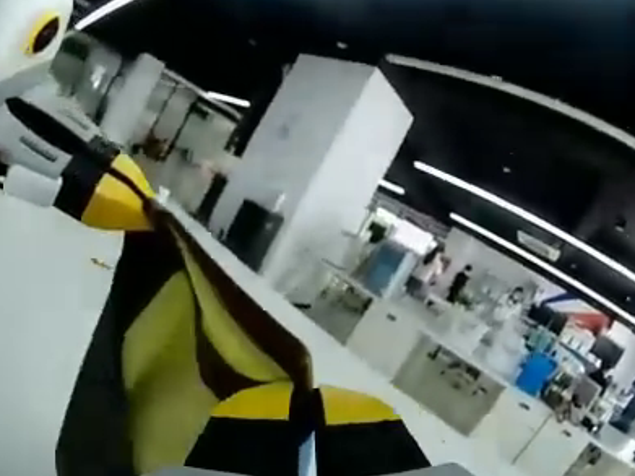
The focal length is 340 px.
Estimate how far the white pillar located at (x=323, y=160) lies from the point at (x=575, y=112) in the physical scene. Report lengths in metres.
2.19 metres

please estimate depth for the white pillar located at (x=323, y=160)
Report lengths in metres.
3.01 metres

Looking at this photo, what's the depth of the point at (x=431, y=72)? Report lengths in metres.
2.75 metres

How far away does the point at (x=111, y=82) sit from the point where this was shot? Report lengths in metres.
6.29 metres

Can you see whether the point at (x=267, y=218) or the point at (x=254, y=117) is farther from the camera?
the point at (x=254, y=117)

